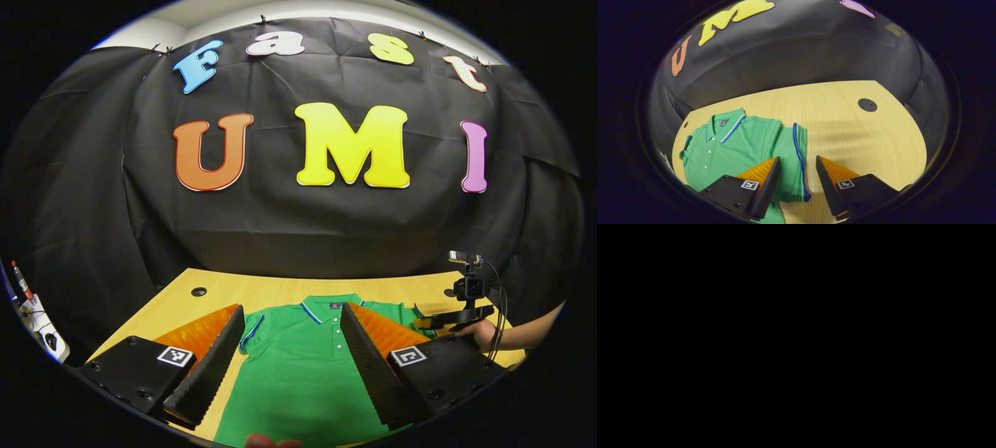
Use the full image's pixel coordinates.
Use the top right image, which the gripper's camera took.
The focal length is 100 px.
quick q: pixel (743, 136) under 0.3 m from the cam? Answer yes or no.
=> Yes.
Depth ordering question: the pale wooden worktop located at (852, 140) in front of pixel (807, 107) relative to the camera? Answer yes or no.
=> Yes.
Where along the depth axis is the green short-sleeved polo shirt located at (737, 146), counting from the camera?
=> 17.2 cm.
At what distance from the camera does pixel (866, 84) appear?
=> Looks like 27.6 cm.
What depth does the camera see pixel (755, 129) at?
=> 20.6 cm or so.
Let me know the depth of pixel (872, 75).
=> It's 27.3 cm away.
